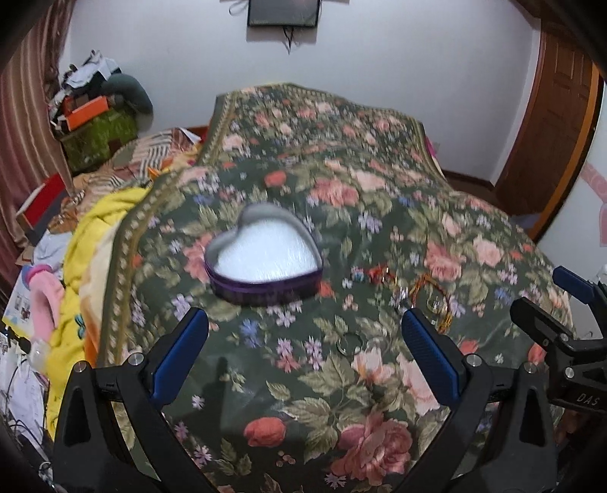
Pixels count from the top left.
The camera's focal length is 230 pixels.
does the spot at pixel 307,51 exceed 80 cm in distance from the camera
Yes

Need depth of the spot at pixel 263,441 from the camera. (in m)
0.109

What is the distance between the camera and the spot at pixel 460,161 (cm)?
160.3

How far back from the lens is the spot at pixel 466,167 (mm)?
1644

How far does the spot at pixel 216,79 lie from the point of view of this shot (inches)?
43.4

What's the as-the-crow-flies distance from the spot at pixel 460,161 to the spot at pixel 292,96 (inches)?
67.0

